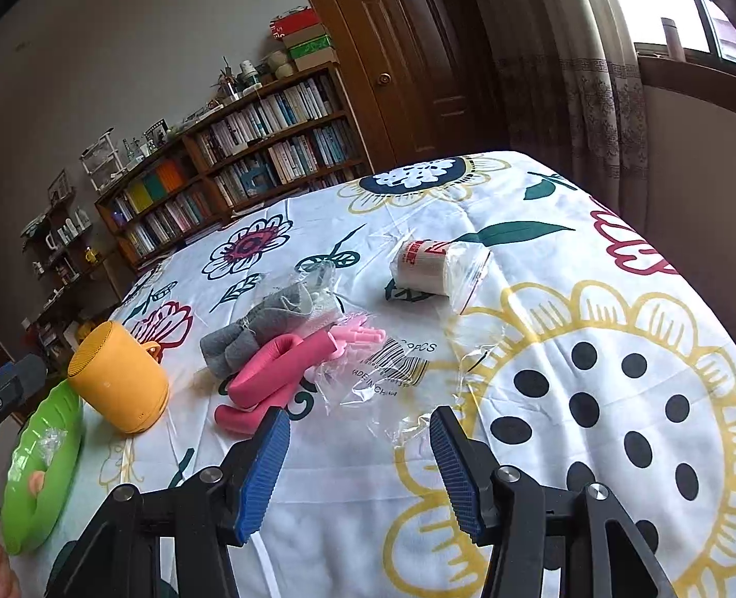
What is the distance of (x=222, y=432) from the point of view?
18.6 centimetres

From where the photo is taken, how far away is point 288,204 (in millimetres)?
487

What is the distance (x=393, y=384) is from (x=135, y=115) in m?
2.13

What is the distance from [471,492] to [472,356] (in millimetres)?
116

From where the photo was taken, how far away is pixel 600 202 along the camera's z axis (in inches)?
38.70

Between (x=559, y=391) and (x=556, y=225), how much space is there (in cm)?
17.6

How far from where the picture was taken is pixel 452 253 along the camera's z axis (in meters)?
0.20

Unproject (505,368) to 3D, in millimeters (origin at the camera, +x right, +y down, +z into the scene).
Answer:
(77, 38, 163)

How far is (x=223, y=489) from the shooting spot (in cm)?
6.6

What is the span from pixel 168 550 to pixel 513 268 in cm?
30.9

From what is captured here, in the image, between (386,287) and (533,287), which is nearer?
(533,287)

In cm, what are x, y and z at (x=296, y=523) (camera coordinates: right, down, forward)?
(-3.6, 11.1, 12.7)

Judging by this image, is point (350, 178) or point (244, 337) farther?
point (350, 178)

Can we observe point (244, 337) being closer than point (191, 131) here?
Yes

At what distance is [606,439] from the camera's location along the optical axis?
11.0 cm

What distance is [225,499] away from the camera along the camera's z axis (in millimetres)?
65

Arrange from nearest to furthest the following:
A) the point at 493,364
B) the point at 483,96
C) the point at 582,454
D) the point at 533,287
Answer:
the point at 582,454, the point at 493,364, the point at 533,287, the point at 483,96

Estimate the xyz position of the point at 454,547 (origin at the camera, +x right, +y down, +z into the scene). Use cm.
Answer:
(3.7, 10.3, 10.1)

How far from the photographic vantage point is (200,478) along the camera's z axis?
0.220ft

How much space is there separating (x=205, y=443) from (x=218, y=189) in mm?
1649

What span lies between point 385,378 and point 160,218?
1.96 metres

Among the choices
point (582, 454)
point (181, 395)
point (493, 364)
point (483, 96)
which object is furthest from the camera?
point (483, 96)

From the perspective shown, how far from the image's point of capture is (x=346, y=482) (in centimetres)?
14.0
